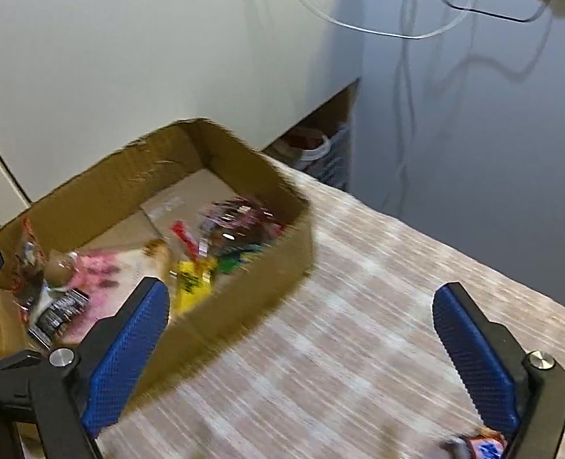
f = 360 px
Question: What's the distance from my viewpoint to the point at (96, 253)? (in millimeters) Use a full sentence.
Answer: The distance from the camera to the point at (96, 253) is 242mm.

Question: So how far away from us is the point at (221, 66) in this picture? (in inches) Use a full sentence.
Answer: From the lens, the point at (221, 66) is about 16.5in away.

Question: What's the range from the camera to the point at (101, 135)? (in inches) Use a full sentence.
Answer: The point at (101, 135) appears at a camera distance of 13.5in.

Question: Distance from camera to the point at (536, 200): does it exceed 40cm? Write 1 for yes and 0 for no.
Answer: 1

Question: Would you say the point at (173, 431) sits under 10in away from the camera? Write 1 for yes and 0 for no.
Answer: 1

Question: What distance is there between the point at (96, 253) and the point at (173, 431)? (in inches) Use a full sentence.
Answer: The distance from the point at (96, 253) to the point at (173, 431) is 5.4in.

